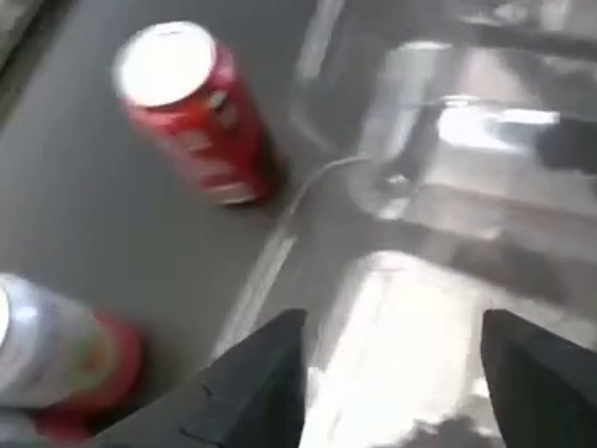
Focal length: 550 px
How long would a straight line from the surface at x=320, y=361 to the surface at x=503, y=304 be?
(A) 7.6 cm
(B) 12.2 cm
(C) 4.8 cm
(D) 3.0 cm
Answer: B
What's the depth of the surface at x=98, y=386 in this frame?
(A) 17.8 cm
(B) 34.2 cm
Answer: B
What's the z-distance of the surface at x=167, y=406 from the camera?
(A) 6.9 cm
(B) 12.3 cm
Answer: A
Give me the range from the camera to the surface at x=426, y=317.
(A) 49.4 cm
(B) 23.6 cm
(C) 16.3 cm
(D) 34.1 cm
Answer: D
